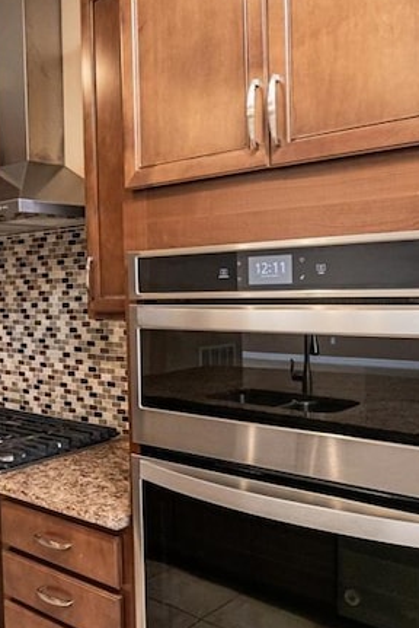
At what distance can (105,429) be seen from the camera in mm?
2532

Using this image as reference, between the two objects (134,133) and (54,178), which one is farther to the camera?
(54,178)

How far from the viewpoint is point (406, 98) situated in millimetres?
1184

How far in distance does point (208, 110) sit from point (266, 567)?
989 mm

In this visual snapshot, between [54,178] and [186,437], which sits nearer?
[186,437]

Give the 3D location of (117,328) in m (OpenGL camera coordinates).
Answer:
(-0.36, -0.06, -2.53)

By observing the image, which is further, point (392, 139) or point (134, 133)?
point (134, 133)

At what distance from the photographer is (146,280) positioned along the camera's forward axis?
159 centimetres

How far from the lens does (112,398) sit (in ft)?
8.43

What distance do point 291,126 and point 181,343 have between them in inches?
20.9

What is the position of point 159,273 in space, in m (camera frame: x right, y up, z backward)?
(-0.12, 0.10, -1.56)

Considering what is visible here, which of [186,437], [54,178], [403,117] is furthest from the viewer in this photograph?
[54,178]

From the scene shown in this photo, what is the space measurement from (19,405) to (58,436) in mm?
615

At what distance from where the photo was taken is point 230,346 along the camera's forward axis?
143 centimetres

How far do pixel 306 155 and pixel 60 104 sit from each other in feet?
5.43

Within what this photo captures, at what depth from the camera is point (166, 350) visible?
5.09 ft

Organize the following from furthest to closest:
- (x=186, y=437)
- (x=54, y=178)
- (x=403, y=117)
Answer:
(x=54, y=178) > (x=186, y=437) > (x=403, y=117)

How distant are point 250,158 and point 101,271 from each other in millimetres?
848

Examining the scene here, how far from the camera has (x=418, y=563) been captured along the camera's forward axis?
123cm

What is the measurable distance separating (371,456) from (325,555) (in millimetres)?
238

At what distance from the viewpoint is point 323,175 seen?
1.31m

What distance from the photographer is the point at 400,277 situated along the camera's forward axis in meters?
1.22

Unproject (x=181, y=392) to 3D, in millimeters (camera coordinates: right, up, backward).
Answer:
(-69, -181, -1535)
